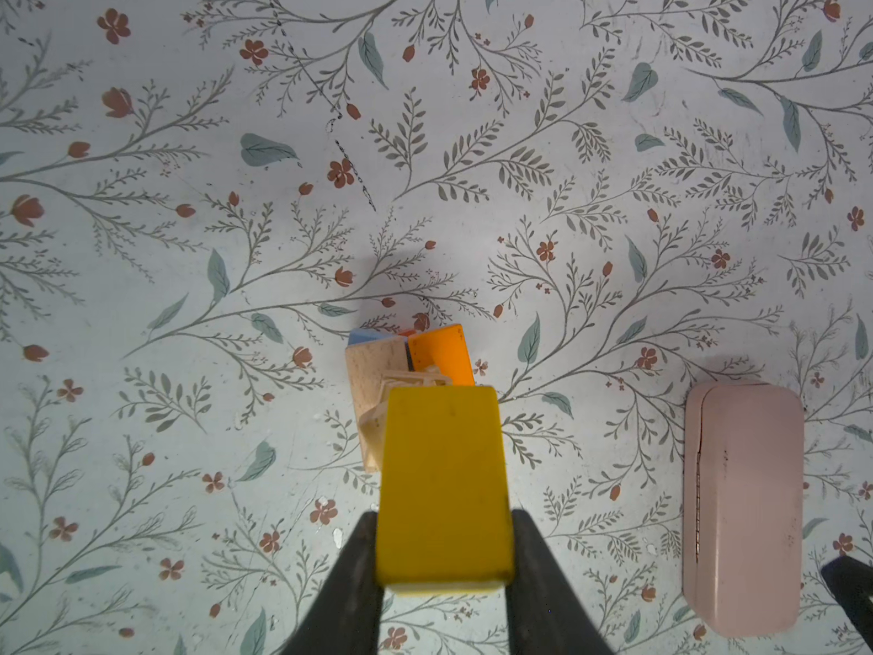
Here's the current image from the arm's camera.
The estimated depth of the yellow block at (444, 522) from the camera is 8.2 centimetres.
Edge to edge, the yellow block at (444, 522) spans 2.9 centimetres.
